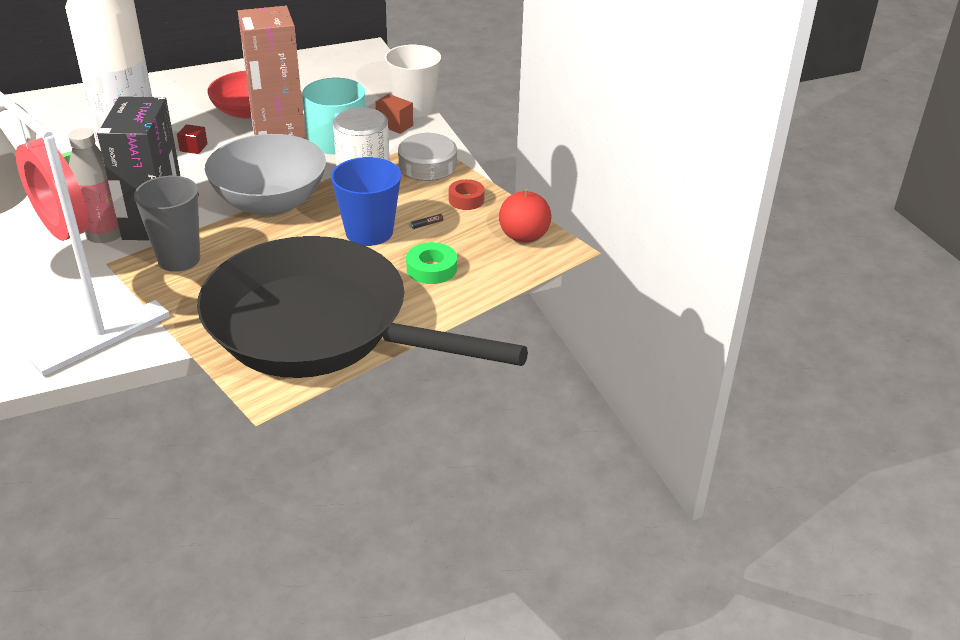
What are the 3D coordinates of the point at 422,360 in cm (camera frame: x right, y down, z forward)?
(-11.5, 8.1, 215.4)

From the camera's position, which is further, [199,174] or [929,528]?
[929,528]

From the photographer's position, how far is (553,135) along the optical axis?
79.43 inches

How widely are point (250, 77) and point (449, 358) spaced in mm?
810

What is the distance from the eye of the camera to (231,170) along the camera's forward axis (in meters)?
1.503

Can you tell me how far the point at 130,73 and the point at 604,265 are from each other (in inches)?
34.51

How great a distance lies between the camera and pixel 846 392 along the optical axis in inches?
82.77

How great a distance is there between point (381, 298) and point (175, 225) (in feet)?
0.876

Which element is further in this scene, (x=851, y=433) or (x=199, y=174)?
(x=851, y=433)

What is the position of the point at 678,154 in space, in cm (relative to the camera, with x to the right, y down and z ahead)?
(29.6, -24.7, 160.6)

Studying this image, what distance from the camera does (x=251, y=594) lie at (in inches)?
67.33

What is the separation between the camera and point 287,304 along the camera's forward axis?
131.0cm

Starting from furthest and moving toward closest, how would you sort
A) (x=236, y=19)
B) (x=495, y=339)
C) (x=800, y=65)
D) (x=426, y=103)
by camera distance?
(x=495, y=339) > (x=236, y=19) > (x=426, y=103) > (x=800, y=65)

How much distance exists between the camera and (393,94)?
1.677 metres

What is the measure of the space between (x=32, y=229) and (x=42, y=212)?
237mm

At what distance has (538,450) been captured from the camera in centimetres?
196.6

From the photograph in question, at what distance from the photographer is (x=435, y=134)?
1.577 m

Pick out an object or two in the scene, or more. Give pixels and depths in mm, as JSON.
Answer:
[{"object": "battery", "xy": [427, 221], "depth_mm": 1448}]
